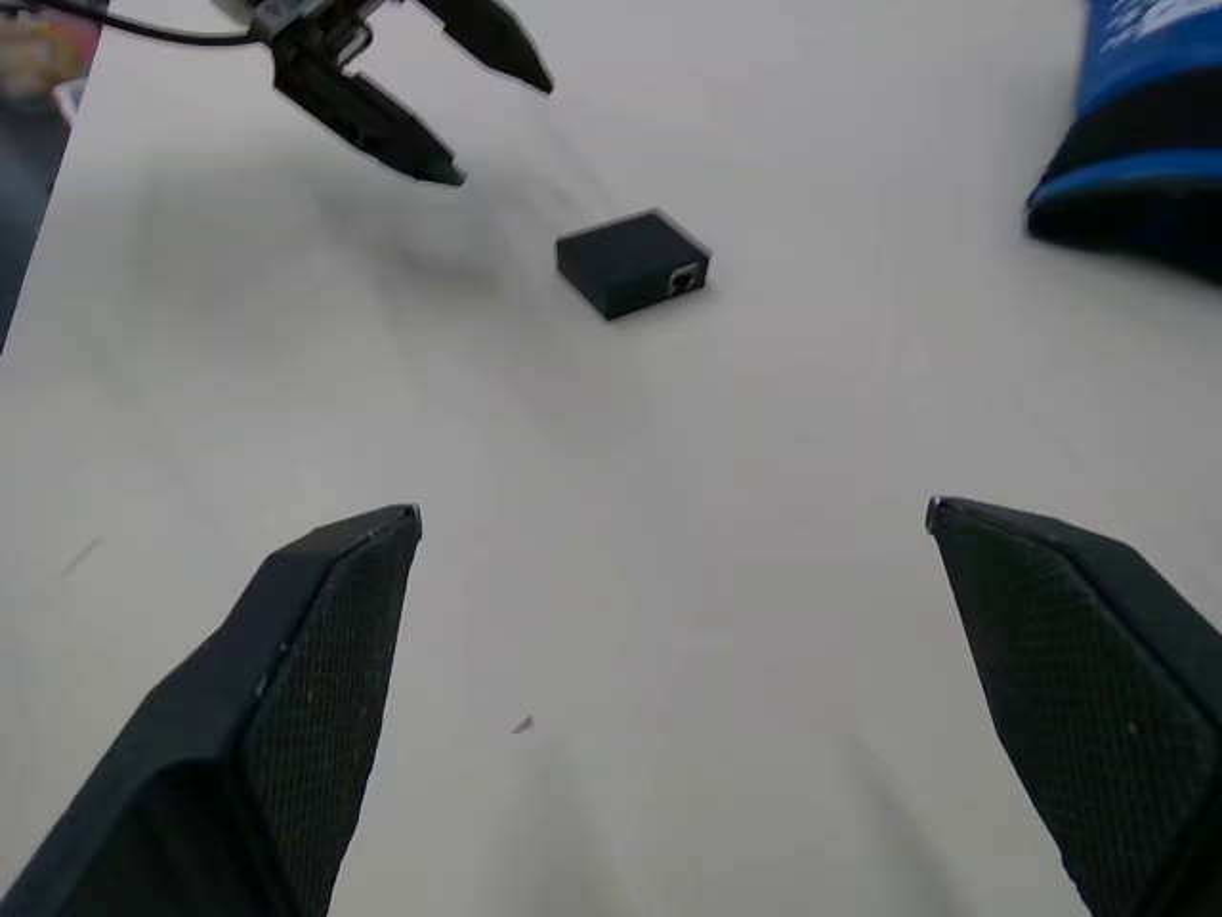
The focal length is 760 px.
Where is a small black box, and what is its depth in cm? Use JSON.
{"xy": [634, 262], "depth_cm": 32.5}
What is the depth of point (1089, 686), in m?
0.070
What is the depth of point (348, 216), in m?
0.368
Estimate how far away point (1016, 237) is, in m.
0.388
